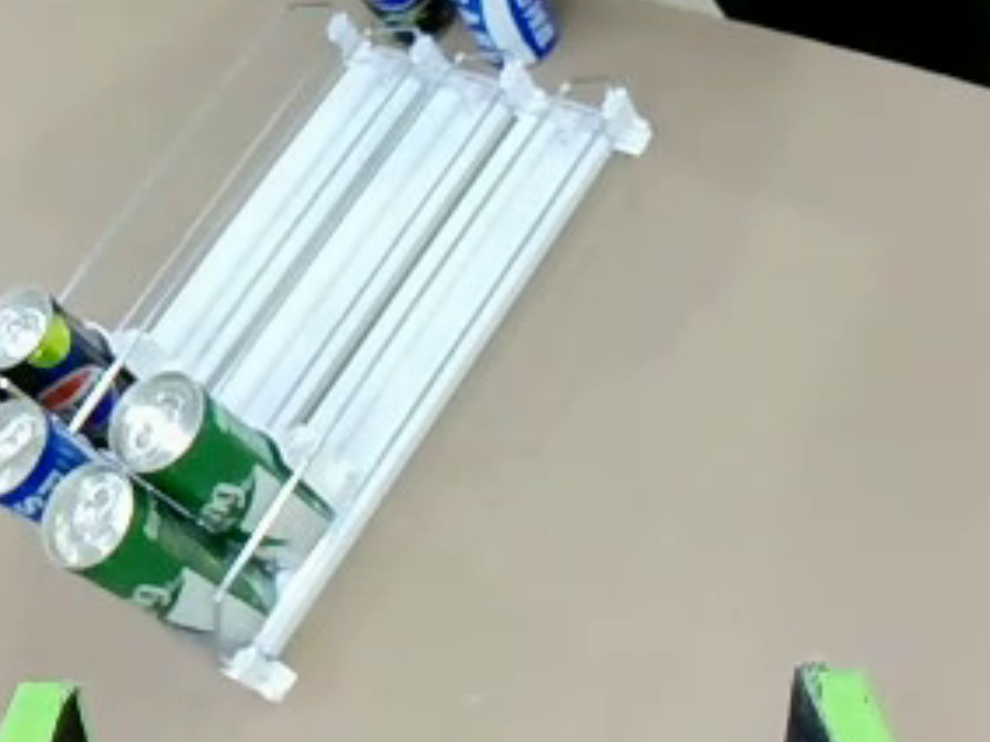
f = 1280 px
Horizontal direction for moving the blue can seen at (19,460) to the green can seen at (173,435)? (left/right)
Answer in JSON.
Answer:
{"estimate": "right"}
Is the green can seen at (173,435) too wide to fit between the fingers when they open to 10 centimeters? Answer in JSON.
Answer:
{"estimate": false}
